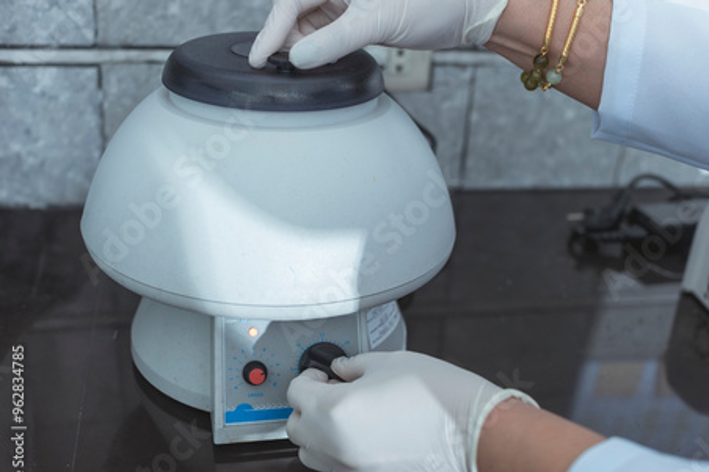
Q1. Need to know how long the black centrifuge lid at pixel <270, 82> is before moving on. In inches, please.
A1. 6.0 inches

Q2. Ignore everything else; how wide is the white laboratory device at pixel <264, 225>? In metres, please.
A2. 0.262 metres

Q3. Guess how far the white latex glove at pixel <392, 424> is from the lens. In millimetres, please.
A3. 768 millimetres

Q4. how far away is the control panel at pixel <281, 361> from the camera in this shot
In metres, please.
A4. 0.840 metres

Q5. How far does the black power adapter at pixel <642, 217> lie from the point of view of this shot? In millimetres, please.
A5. 1187 millimetres

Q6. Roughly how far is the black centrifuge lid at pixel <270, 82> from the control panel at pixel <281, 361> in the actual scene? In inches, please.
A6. 7.7 inches

